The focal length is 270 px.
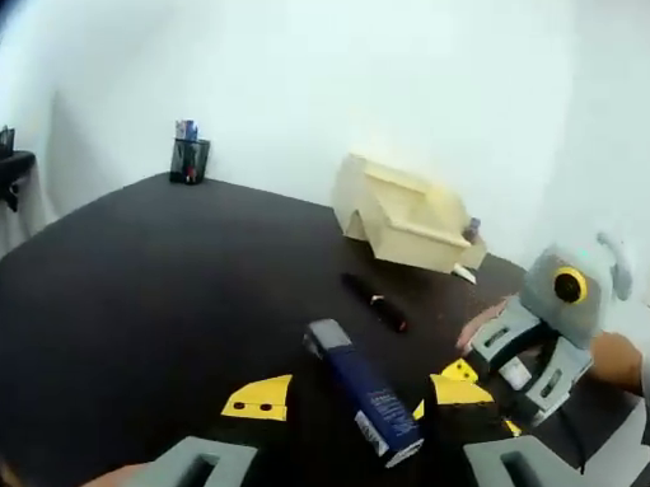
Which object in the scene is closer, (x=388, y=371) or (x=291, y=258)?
(x=388, y=371)

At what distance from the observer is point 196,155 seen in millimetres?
536

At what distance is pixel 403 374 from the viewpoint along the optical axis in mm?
201

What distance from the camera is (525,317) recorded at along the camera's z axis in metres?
0.16

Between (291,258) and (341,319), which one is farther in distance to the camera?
(291,258)

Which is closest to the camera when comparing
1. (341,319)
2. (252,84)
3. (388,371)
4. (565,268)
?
(565,268)

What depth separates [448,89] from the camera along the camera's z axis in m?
0.59

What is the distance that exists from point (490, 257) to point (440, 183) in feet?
1.02

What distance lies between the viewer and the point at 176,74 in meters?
0.51

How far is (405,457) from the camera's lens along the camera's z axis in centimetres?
11.4

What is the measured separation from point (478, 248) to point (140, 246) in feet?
2.08

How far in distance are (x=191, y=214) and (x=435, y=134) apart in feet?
2.04

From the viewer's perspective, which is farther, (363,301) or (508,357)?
(363,301)

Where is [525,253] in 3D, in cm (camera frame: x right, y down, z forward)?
(75.5, 2.9, 80.9)

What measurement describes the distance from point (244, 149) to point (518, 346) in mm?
660

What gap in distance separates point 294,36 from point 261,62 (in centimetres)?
10.6

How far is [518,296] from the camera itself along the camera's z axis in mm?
174

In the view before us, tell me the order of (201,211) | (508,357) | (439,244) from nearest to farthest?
(508,357), (439,244), (201,211)

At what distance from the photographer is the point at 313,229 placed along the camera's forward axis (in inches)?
19.38

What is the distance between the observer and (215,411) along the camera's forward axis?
129 mm

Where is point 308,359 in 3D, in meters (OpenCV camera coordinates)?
(-0.014, 0.090, 0.196)

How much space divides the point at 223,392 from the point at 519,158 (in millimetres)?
967

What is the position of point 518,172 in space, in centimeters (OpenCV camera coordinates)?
(63.6, -25.1, 70.6)
